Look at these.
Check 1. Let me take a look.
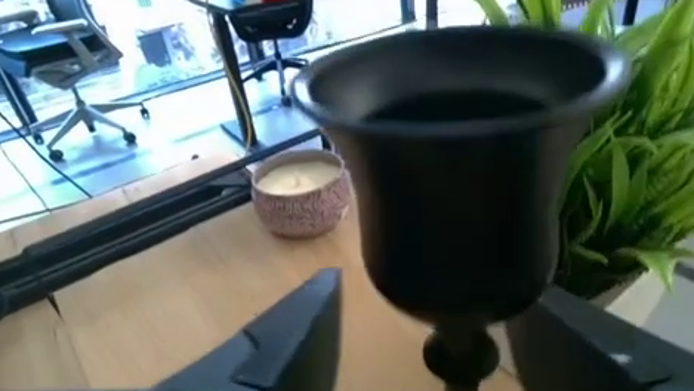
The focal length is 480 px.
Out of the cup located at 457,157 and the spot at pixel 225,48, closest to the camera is the cup located at 457,157.
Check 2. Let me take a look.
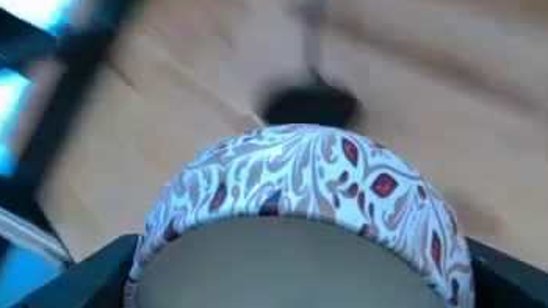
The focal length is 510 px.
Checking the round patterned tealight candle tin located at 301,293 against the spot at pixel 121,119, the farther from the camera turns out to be the spot at pixel 121,119.
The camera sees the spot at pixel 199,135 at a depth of 0.46 m.
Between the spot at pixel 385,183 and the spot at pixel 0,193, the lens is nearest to the spot at pixel 385,183.
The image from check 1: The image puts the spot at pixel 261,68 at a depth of 3.54 m.
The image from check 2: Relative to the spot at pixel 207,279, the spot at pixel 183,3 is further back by 0.44 m.
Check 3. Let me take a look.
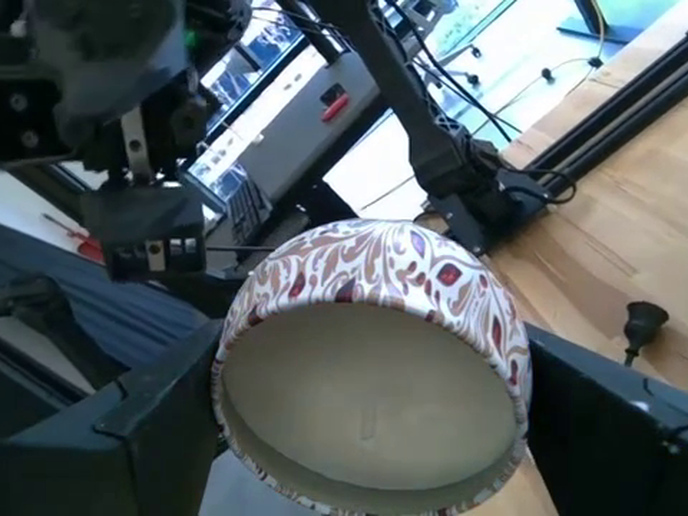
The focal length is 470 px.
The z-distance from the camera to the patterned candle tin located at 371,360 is 0.10 m.
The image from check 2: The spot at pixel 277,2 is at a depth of 0.45 m.
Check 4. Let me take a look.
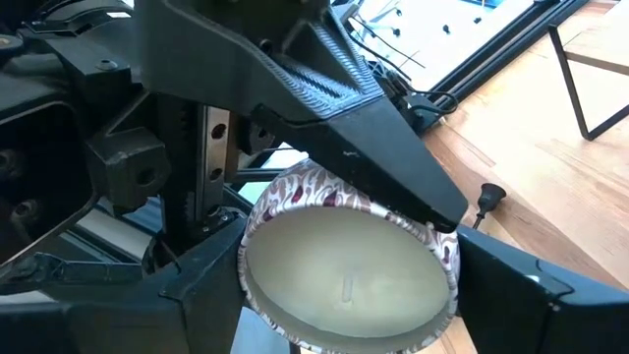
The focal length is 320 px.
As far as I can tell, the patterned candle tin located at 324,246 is 0.10 m from the camera.
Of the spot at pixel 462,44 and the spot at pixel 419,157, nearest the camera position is the spot at pixel 419,157.
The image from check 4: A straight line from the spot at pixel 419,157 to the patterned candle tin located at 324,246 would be 0.04 m long.
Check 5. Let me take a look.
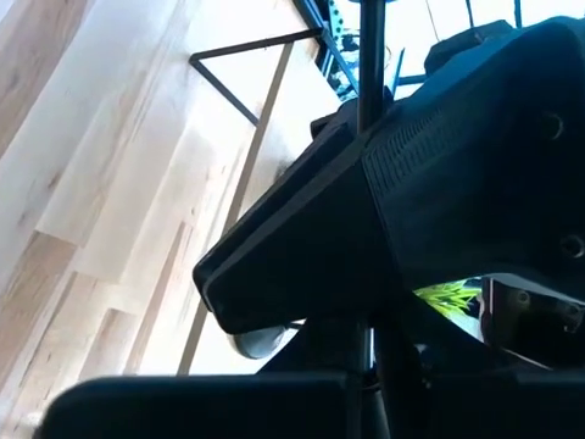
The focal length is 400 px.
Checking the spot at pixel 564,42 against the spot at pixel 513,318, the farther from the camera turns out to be the spot at pixel 513,318.
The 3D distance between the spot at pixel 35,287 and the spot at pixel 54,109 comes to 0.15 m.
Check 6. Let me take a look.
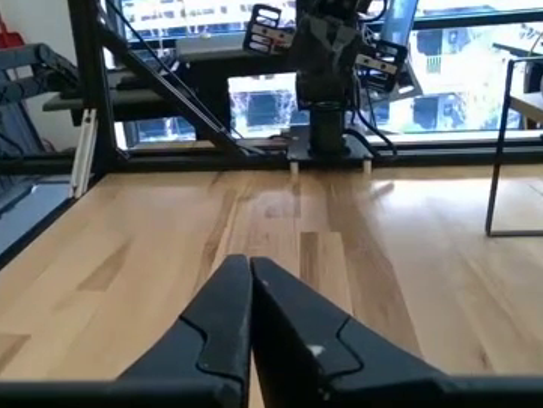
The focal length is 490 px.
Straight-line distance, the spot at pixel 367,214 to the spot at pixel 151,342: 0.32 m.
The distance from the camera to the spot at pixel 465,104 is 3.85 m.
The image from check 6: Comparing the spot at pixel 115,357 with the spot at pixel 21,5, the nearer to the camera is the spot at pixel 115,357.
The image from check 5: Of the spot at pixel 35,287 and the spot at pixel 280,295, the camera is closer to the spot at pixel 280,295.
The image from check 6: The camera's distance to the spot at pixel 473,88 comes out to 3.80 m.
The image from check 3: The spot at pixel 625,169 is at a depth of 0.57 m.
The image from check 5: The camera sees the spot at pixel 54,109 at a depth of 0.36 m.
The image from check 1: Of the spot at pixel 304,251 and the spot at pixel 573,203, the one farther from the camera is the spot at pixel 304,251.
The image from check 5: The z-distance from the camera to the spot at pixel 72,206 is 0.38 m.
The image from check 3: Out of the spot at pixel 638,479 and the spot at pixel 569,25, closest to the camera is the spot at pixel 638,479.
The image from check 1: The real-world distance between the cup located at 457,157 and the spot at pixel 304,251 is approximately 0.24 m.
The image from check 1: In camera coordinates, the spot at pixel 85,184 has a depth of 2.66 m.
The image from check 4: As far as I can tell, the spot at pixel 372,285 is 0.10 m from the camera.
